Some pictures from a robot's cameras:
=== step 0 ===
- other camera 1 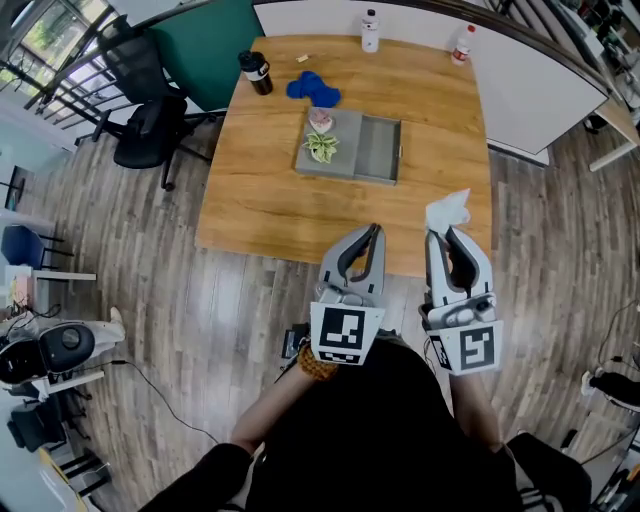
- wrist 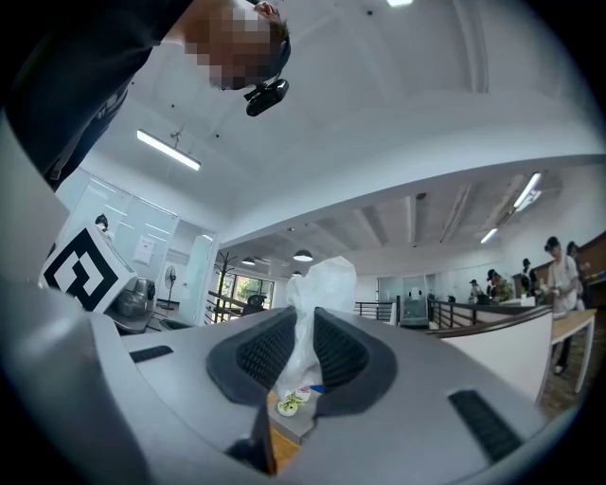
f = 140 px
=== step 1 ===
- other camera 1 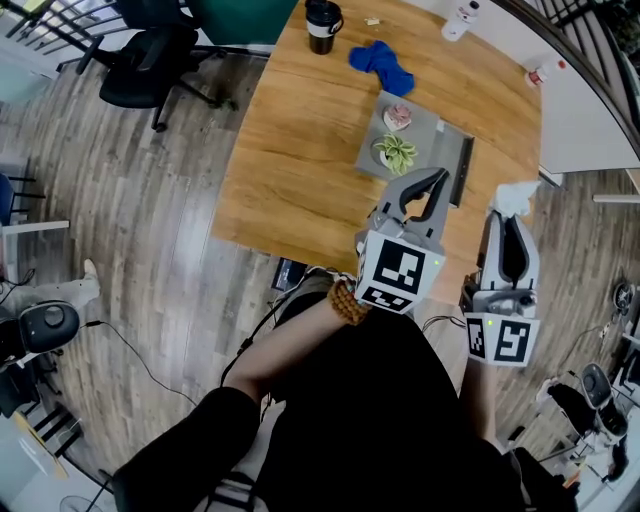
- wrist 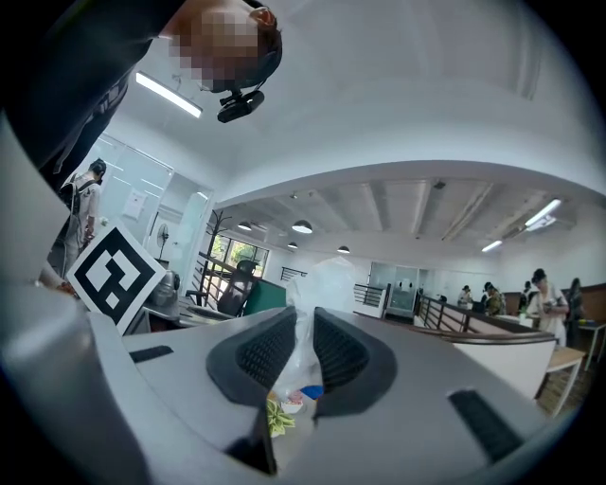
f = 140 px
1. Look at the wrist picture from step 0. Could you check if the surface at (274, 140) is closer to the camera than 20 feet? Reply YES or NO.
YES
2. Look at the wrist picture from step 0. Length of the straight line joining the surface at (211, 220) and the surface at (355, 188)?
It comes to 10.7 feet.
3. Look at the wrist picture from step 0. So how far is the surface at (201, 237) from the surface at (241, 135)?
Somewhere around 8.8 feet.
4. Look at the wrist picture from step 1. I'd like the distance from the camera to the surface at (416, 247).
I'd estimate 16.2 feet.
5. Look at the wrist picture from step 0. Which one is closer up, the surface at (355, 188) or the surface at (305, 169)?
The surface at (355, 188) sits closer.
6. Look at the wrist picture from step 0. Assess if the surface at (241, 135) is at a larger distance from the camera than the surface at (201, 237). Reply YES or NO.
NO
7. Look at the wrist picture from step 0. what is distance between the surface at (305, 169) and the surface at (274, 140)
It comes to 3.6 feet.
